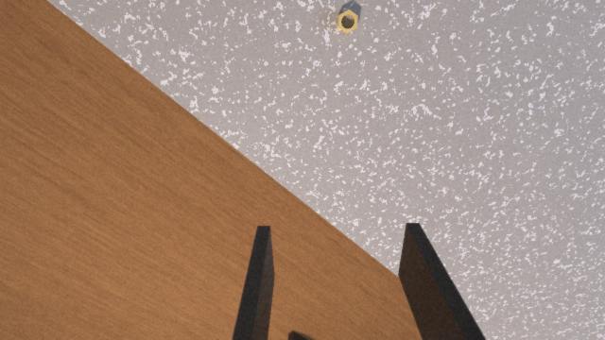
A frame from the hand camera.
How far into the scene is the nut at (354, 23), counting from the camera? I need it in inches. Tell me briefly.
Roughly 8.1 in.
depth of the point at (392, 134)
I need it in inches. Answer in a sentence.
It's 9.8 in away.
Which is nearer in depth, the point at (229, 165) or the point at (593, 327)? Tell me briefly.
The point at (593, 327), by the look of it.
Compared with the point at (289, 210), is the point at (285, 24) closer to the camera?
yep
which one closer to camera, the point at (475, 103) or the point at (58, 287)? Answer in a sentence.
The point at (475, 103) is in front.
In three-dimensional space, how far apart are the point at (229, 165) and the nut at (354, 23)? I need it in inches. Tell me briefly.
Looks like 37.4 in.
